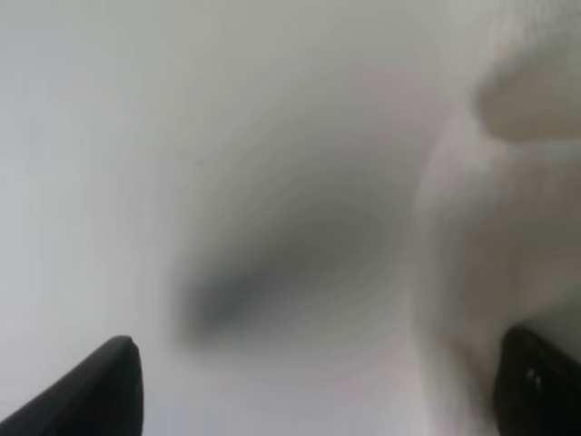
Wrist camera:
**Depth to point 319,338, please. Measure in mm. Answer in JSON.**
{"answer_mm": 136}

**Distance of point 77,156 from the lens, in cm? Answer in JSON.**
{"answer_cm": 12.1}

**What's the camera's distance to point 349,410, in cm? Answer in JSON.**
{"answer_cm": 14.3}

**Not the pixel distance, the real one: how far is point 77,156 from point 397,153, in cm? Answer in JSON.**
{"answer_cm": 7.0}

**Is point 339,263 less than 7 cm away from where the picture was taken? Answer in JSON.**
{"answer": false}

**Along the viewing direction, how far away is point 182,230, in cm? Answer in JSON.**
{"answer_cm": 12.6}

